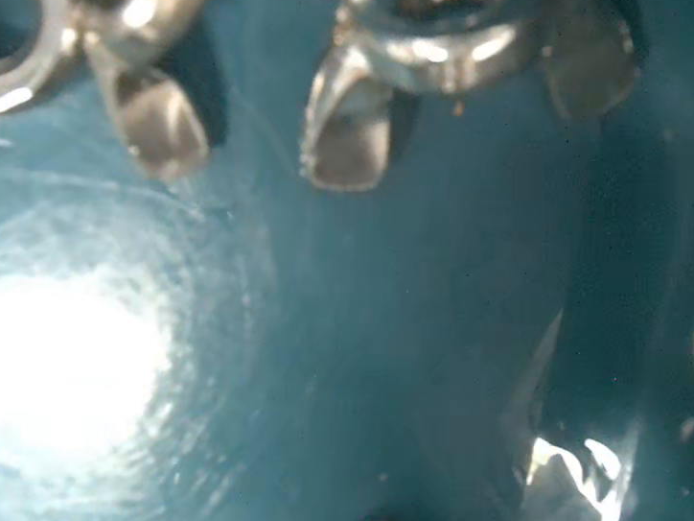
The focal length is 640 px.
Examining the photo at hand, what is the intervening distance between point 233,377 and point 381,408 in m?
0.020

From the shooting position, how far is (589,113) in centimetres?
7.4

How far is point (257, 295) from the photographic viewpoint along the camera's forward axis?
0.271 feet

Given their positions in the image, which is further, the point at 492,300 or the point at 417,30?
the point at 492,300

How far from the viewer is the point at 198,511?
0.305ft

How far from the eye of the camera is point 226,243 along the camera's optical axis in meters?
0.080

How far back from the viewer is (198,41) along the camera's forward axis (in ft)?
0.238

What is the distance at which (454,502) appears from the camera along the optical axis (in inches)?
3.70

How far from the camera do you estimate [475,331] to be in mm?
85

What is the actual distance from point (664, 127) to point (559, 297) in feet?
0.079

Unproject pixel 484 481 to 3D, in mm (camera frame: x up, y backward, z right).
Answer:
(-30, -93, 20)

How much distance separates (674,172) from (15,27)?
78mm

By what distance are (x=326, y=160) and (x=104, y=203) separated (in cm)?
2.7

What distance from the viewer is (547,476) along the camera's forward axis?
9.3 cm

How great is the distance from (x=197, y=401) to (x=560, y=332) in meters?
0.049

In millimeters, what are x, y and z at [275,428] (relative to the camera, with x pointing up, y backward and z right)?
(-21, -89, -9)

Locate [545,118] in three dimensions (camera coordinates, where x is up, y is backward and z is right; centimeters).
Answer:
(1.6, -7.6, 2.4)

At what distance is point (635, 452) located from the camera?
0.092m

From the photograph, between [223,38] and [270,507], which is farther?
[270,507]

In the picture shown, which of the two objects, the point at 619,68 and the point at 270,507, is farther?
the point at 270,507
